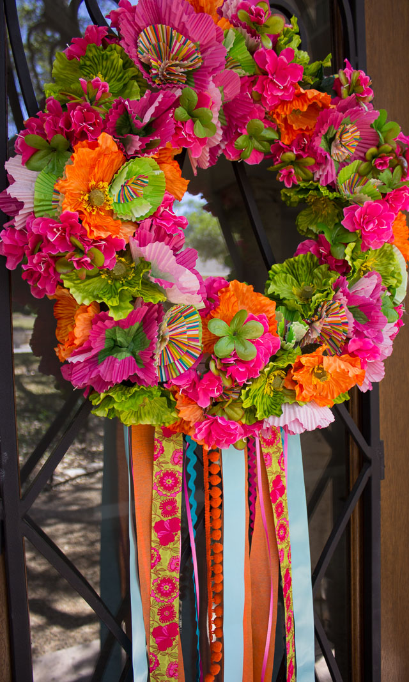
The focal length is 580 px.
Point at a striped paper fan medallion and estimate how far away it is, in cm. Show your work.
Position in the image: (179, 342)
Endpoints: (167, 380), (188, 305)
Apparent size = sqrt((188 - 167)^2 + (380 - 305)^2) = 78 px
True size ≈ 7.9 cm
Depth = focal length * true size / apparent size = 580 * 7.9 / 78 = 58.7 cm
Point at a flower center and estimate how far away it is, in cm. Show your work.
Position in the image: (167, 54)
Endpoints: (141, 31), (188, 71)
Apparent size = sqrt((188 - 141)^2 + (71 - 31)^2) = 62 px
True size ≈ 6.1 cm
Depth = focal length * true size / apparent size = 580 * 6.1 / 62 = 57.1 cm
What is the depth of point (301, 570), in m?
0.723
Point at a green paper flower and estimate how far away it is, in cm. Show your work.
Position in the image: (114, 286)
Endpoints: (64, 285), (163, 293)
Apparent size = sqrt((163 - 64)^2 + (293 - 285)^2) = 99 px
True size ≈ 9.9 cm
Depth = focal length * true size / apparent size = 580 * 9.9 / 99 = 58.0 cm
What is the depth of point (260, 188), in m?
0.793
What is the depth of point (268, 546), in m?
0.721
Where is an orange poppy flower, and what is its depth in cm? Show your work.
Position in the image: (93, 186)
Endpoints: (88, 140), (99, 236)
Apparent size = sqrt((99 - 88)^2 + (236 - 140)^2) = 97 px
True size ≈ 9.1 cm
Depth = focal length * true size / apparent size = 580 * 9.1 / 97 = 54.4 cm
